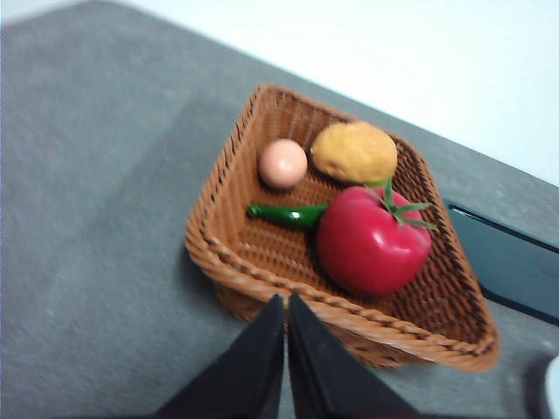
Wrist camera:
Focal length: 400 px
How far away from the viewer does the tomato at pixel [372, 239] sit?
About 253 mm
How far is it from the tomato at pixel [372, 239] over to the surface at [328, 158]?
About 149 mm
What is the true 3D distance from the basket at pixel [262, 252] to the green pepper at pixel [287, 214]?
About 40 mm
Estimate how far from the lens the green pepper at pixel [287, 214] is.
About 315 mm
For this photo, is the surface at [129, 137] or the basket at pixel [262, 252] closer to the camera?
The basket at pixel [262, 252]
Can you estimate how far the pale pink fruit at pixel [284, 164] is from the surface at [493, 311]?
About 244 mm
camera to the pale pink fruit at pixel [284, 164] distance pls
About 340 mm
how far away is the orange fruit at pixel [354, 151] from the camera in this shot
About 378 mm
